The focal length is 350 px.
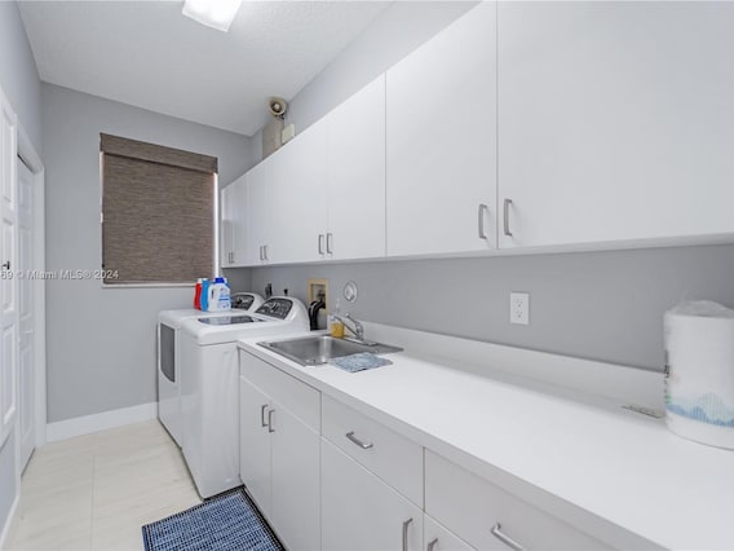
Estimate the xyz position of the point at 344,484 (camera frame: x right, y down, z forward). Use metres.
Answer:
(-0.07, 0.66, 1.10)

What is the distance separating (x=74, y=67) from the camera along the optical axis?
2354 millimetres

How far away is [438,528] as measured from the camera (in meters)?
0.81

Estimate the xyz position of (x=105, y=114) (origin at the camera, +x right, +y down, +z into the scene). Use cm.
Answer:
(-207, -128, 275)

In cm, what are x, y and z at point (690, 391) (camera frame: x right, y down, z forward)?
(74, 26, 79)

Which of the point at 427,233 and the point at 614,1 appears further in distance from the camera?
the point at 427,233

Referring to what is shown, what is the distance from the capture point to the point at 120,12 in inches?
73.5

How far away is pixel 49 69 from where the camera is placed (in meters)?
2.37

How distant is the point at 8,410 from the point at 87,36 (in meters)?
2.09

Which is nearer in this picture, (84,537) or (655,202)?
(655,202)

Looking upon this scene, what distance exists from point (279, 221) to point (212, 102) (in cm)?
140

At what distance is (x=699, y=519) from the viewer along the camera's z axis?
542mm

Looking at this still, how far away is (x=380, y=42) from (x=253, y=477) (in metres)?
2.45

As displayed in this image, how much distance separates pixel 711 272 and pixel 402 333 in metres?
1.17

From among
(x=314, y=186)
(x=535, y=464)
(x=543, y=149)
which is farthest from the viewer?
(x=314, y=186)

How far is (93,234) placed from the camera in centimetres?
271

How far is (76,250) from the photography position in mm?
2647

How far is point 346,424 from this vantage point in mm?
1110

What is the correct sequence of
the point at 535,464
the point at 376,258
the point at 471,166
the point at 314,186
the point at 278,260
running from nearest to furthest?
the point at 535,464
the point at 471,166
the point at 376,258
the point at 314,186
the point at 278,260

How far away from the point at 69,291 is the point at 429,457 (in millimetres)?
3030

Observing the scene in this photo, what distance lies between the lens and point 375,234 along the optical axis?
1.47 m

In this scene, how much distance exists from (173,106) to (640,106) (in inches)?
126

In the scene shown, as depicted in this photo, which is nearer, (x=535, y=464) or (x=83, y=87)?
(x=535, y=464)
